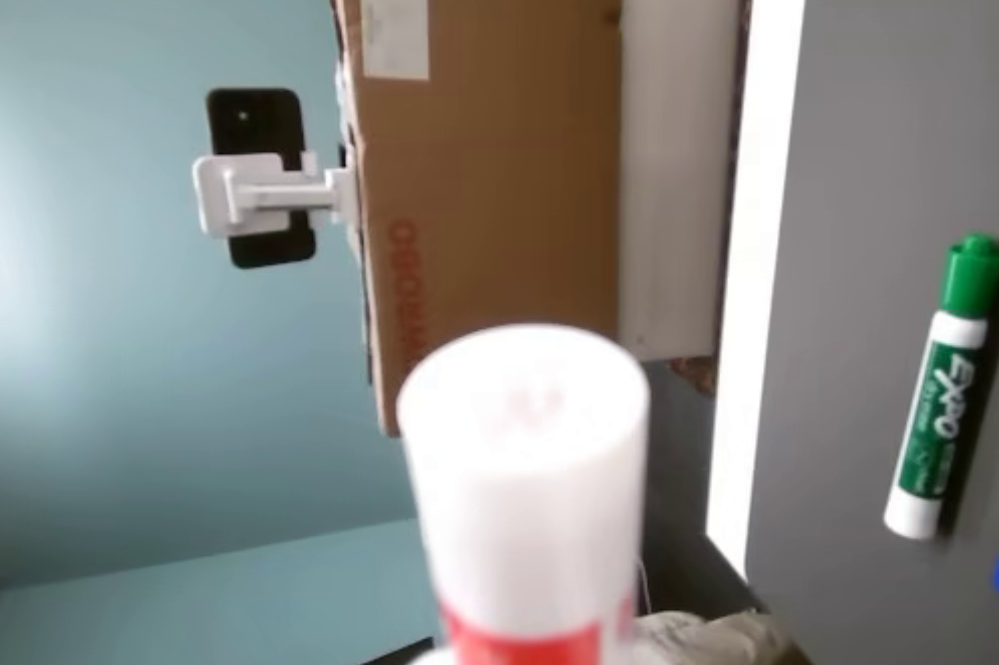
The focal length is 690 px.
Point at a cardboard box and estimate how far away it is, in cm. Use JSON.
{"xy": [479, 57], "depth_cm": 59.8}
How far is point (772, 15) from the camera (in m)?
0.364
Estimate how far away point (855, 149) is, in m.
0.309
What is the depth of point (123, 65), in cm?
215.5
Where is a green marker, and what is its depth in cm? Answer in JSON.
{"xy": [975, 260], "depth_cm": 23.6}
